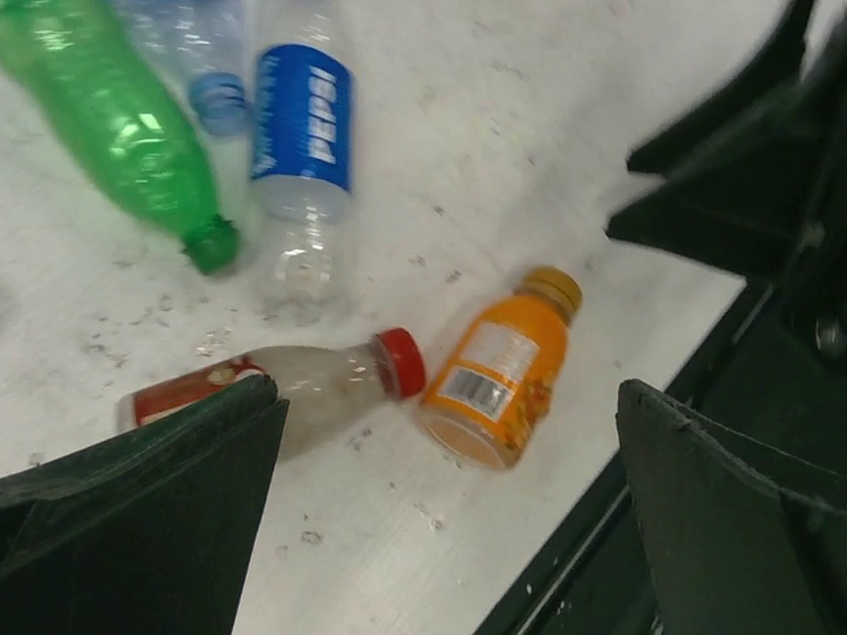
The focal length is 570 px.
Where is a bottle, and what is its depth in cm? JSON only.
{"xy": [57, 42], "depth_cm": 26.6}
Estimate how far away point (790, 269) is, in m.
0.239
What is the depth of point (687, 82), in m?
0.443
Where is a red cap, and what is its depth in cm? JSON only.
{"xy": [396, 338], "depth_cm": 31.3}
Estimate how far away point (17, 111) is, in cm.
31.0
